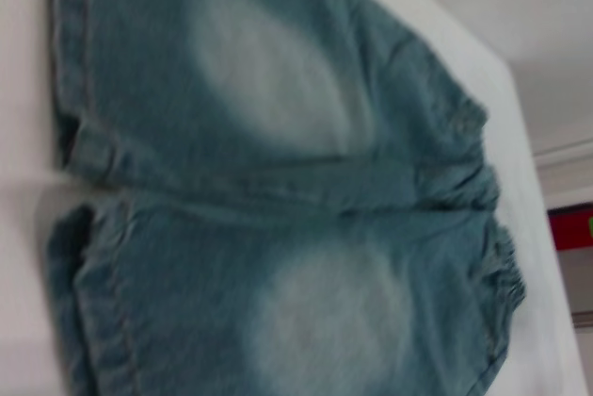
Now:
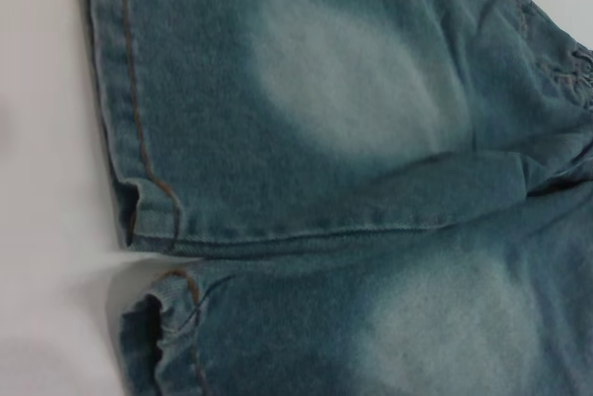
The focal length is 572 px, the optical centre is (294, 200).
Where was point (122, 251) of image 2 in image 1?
[55, 171]
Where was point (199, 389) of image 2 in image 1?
[112, 302]
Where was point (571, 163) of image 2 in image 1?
[454, 188]
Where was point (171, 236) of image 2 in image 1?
[106, 166]
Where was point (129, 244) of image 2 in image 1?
[65, 164]
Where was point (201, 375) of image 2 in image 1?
[116, 291]
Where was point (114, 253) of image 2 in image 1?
[47, 171]
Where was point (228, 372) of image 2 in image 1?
[141, 296]
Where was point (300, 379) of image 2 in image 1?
[204, 316]
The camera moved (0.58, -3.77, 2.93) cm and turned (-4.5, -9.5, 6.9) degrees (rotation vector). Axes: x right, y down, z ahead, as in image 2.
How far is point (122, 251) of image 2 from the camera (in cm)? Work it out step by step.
In image 1: (55, 171)
Lens distortion: small
Without the rotation = (55, 171) rotated by (4.5, 9.5, -6.9) degrees = (155, 151)
Disparity in y = 151 - 251 = -100 px
Pixels from centre = 151 - 200 = -49 px
Depth = (focal length * move down - pixels from centre * move ahead) / disparity = (572 * (-3.77) - (-49) * 2.93) / (-100) = (-2156.44 - (-143.57)) / (-100) = -2012.87 / (-100) = 20.1 cm
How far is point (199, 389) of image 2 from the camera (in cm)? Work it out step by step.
In image 1: (112, 302)
Lens distortion: small
Without the rotation = (112, 302) rotated by (4.5, 9.5, -6.9) degrees = (224, 268)
Disparity in y = 268 - 389 = -121 px
Pixels from centre = 268 - 200 = 68 px
Depth = (focal length * move down - pixels from centre * move ahead) / disparity = (572 * (-3.77) - 68 * 2.93) / (-121) = (-2156.44 - 199.24) / (-121) = -2355.68 / (-121) = 19.5 cm
